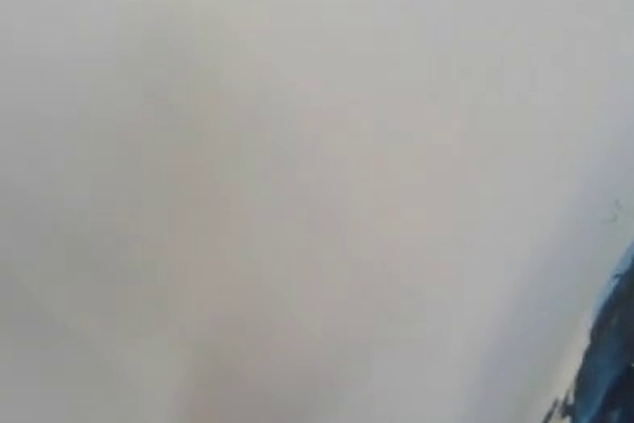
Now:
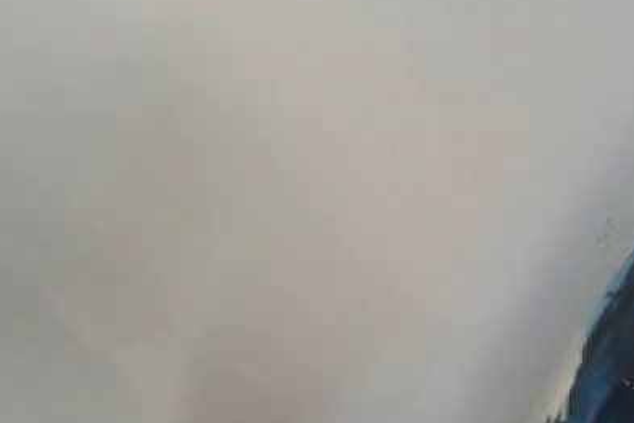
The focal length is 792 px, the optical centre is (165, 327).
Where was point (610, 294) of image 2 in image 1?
[618, 276]
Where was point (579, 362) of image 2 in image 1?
[587, 344]
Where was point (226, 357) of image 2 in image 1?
[229, 342]
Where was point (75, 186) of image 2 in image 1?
[74, 169]
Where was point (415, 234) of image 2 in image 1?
[420, 217]
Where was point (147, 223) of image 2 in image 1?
[148, 207]
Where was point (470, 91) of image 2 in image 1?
[475, 71]
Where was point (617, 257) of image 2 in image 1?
[624, 239]
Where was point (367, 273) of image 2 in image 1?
[371, 256]
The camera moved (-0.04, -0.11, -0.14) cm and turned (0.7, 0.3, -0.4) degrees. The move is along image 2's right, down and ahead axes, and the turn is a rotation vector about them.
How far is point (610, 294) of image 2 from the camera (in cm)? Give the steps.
Same point in image 1: (618, 276)
Lens distortion: small
Without the rotation = (618, 276) rotated by (-0.7, -0.3, 0.4) degrees = (613, 289)
Disparity in y = 289 - 294 = -5 px, too small to triangulate
Estimated depth ≈ 15.5 cm
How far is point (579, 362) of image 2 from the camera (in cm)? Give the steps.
Same point in image 1: (587, 344)
Lens distortion: small
Without the rotation = (587, 344) rotated by (-0.7, -0.3, 0.4) degrees = (582, 357)
Disparity in y = 357 - 362 = -5 px, too small to triangulate
Estimated depth ≈ 14.9 cm
